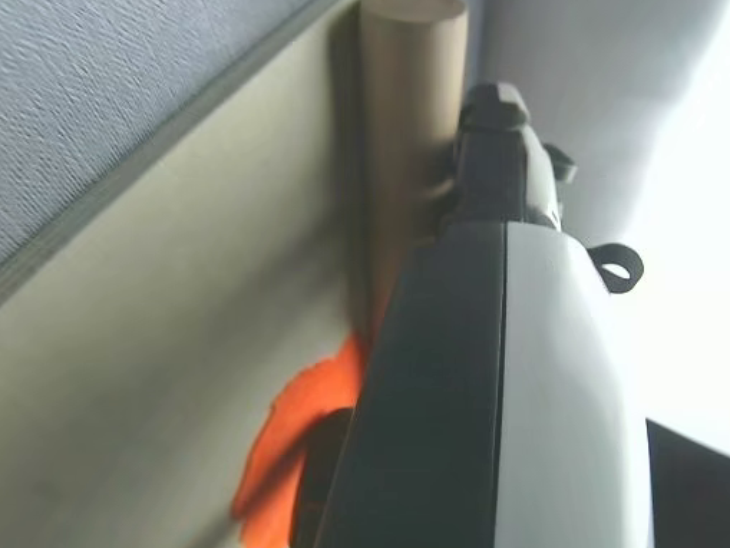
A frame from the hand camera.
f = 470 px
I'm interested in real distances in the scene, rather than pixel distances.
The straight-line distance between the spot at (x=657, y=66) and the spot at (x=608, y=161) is 6 centimetres.
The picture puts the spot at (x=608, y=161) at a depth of 24 centimetres.
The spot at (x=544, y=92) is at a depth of 23 centimetres.
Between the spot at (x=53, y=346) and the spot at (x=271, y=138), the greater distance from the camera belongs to the spot at (x=271, y=138).
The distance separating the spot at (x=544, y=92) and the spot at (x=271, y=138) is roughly 18 centimetres.
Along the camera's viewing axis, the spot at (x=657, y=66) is 19 centimetres out.
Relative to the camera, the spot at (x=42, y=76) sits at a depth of 7 centimetres.
